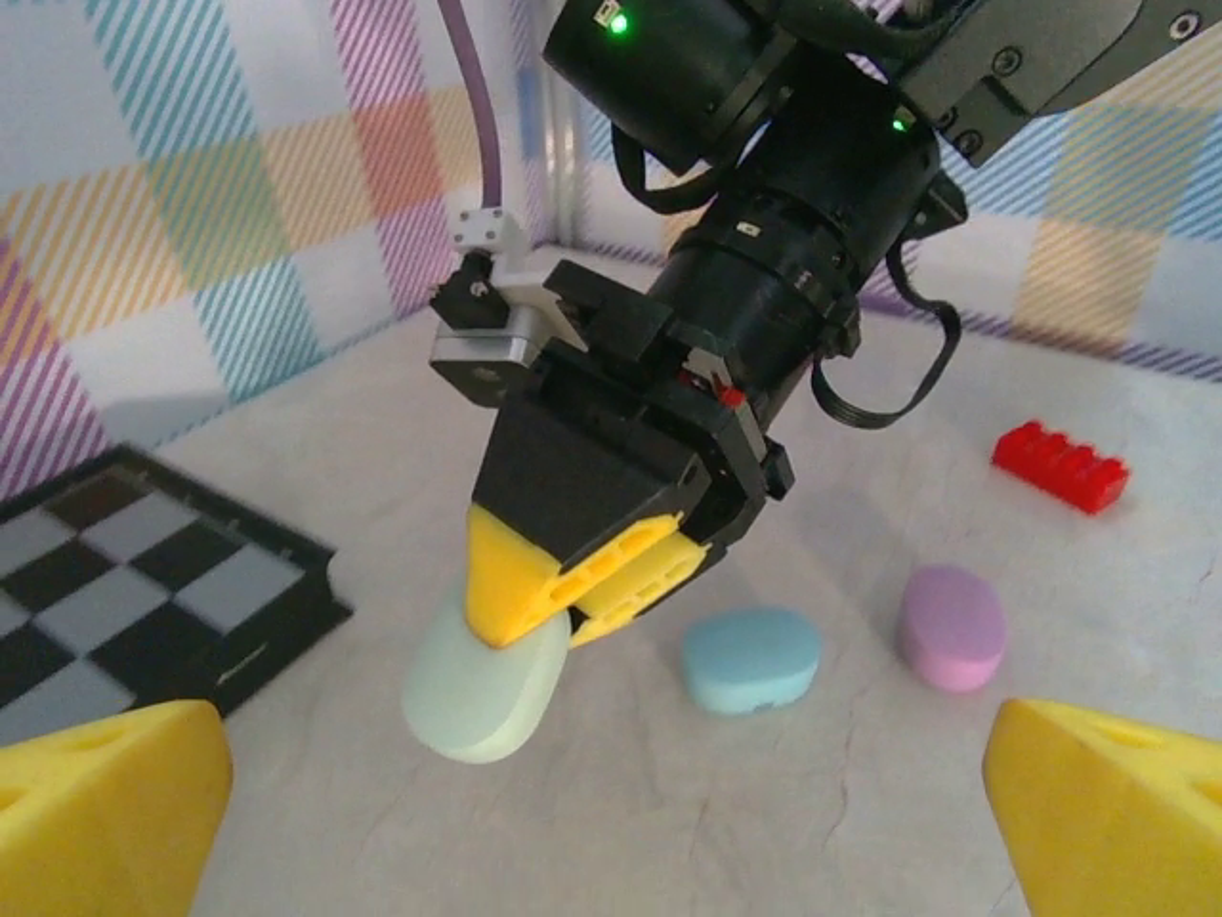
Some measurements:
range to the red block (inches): 17
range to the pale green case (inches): 8
